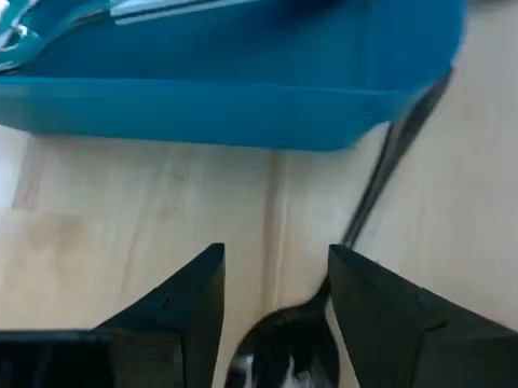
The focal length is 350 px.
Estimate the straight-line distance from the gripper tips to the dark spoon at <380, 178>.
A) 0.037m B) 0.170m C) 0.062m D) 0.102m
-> C)
